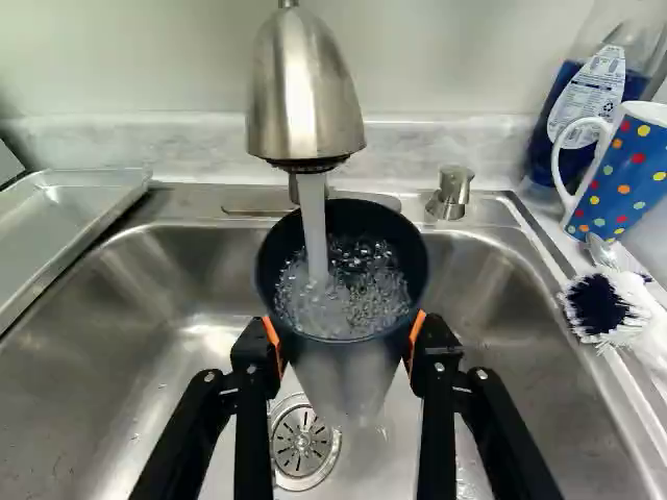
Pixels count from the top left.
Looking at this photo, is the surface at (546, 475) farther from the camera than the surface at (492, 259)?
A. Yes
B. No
B
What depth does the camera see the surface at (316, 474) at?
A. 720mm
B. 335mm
B
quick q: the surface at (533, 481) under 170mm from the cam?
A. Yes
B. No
A
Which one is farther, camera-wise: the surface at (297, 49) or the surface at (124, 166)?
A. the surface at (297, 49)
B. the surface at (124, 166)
B
